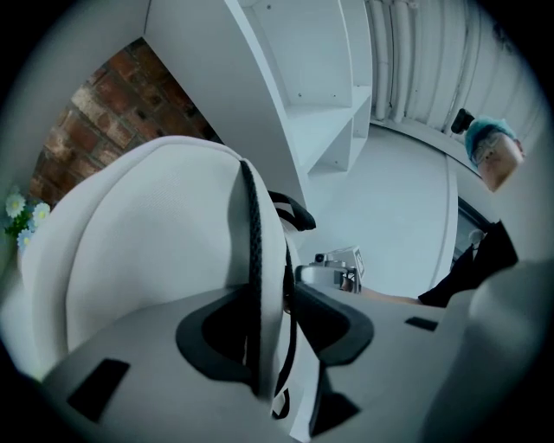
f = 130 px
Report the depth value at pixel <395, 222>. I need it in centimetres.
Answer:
65.5 cm from the camera.
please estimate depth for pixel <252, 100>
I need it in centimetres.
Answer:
14.3 cm from the camera.
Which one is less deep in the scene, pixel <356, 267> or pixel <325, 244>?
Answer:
Pixel <356, 267> is nearer the lens.
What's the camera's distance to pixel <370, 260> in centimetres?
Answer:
62.9 cm from the camera.
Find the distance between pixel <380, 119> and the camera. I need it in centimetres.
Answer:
81.3 cm, roughly.
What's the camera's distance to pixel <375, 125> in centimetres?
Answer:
It's 104.8 cm away.
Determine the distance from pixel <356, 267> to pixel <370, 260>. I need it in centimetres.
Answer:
Somewhere around 59.8 cm.
